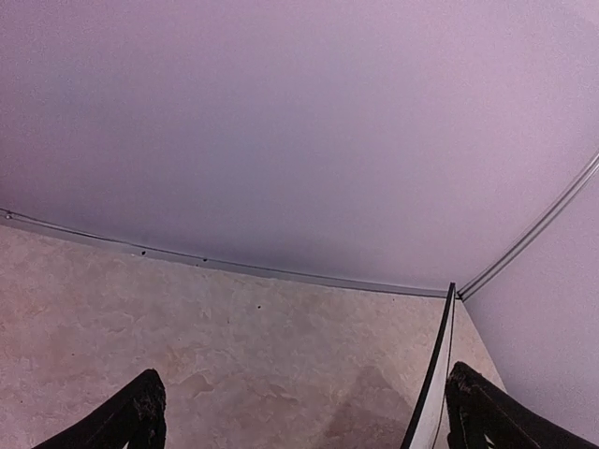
Would you say the surface at 44,55 sits under 0.1m away from the camera?
[A] Yes
[B] No

B

Estimate depth: the surface at 516,193.
[A] 1.20m
[B] 0.18m
[C] 0.64m
[D] 0.34m

C

Work out how far the surface at 263,256 is from the surface at 457,32.
[A] 0.47m
[B] 0.21m

A

Camera-to-surface at 113,120 range?
[A] 0.34m
[B] 0.19m

A

